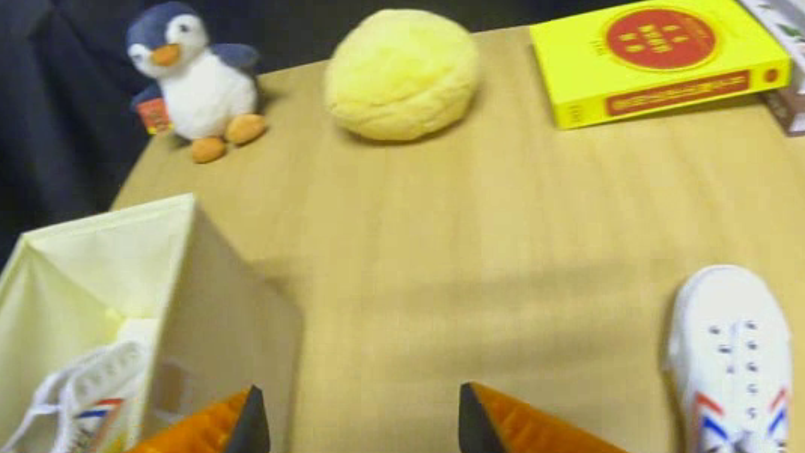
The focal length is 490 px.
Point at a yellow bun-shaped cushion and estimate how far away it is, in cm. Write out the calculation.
Location: (400, 79)
Endpoints: (325, 75), (477, 75)
Span in pixels = 477 − 325 = 152 px
True span ≈ 14.8 cm
Depth = focal length × true span ÷ span in pixels = 490 × 14.8 ÷ 152 = 47.7 cm
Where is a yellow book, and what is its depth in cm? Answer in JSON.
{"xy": [668, 51], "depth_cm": 40.0}
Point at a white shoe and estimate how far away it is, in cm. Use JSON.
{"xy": [729, 345], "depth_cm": 22.3}
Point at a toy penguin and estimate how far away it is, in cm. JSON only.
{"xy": [206, 89], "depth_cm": 56.3}
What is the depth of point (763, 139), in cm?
35.2
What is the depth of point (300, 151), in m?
0.558
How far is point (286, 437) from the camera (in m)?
0.320
